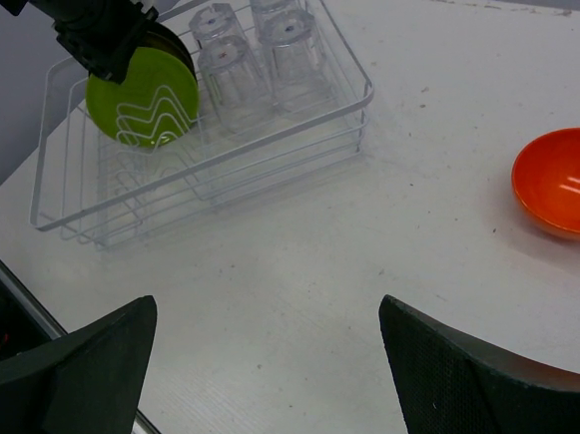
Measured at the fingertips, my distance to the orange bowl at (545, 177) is 0.35m.
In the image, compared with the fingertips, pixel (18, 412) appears lower.
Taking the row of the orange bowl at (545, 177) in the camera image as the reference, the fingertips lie below it.
